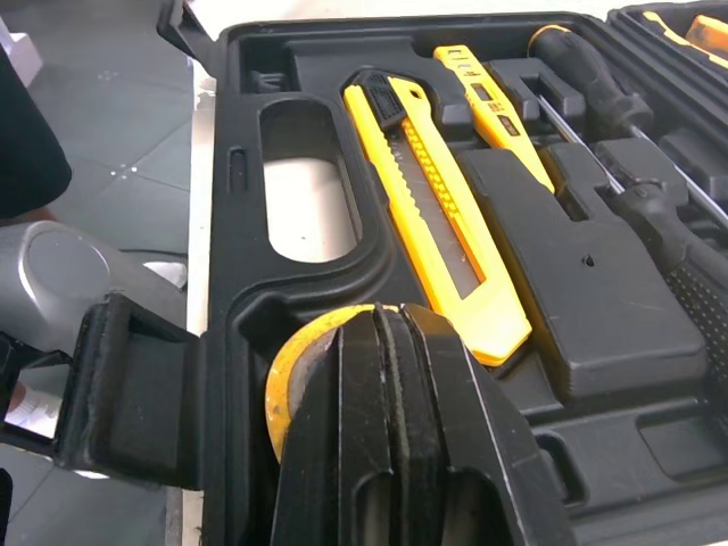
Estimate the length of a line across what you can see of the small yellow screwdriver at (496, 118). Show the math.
Real span ≈ 1.8 cm
Opposite edges: (476, 130), (514, 109)
Span in the image = √((514 - 476)² + (130 - 109)²) = 43 px
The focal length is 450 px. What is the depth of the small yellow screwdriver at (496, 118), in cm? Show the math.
Depth = focal length · real span / span in the image = 450 · 1.8 / 43 = 18.8 cm
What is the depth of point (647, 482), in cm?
9.2
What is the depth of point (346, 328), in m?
0.08
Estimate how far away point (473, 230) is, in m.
0.13
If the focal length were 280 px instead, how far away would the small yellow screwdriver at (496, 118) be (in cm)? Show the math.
Depth = focal length · real span / span in the image = 280 · 1.8 / 43 = 11.7 cm
